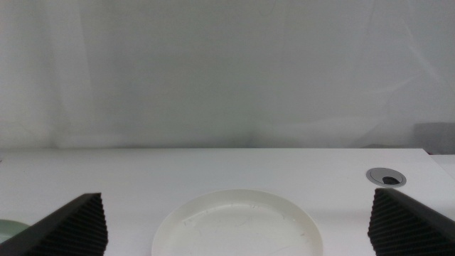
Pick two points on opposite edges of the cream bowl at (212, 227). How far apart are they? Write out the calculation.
True span ≈ 17.8 cm
Opposite edges: (163, 222), (314, 222)
Span in pixels = 314 - 163 = 151 px
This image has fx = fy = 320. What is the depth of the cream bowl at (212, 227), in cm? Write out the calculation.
Depth = focal length × true span / span in pixels = 320 × 17.8 / 151 = 37.7 cm
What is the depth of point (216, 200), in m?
0.43
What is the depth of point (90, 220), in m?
0.11
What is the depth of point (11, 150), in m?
0.63
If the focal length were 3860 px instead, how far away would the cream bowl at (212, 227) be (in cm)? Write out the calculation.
Depth = focal length × true span / span in pixels = 3860 × 17.8 / 151 = 455.0 cm
